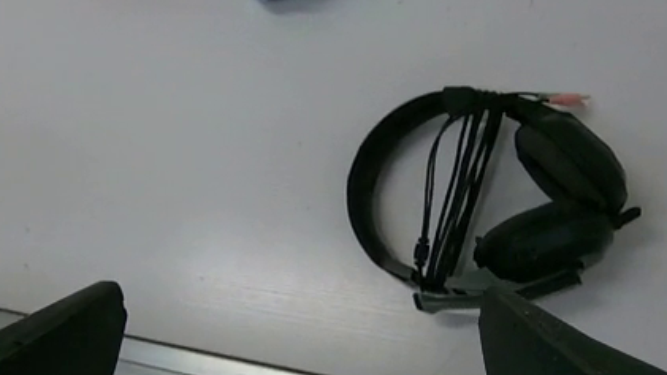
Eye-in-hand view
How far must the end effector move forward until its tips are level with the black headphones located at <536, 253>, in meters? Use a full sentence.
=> The approach-axis offset between the TCP and the black headphones located at <536, 253> is 0.168 m.
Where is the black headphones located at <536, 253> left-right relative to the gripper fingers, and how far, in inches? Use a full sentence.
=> Relative to the jaws, the side-to-side position of the black headphones located at <536, 253> is 5.8 in to the right.
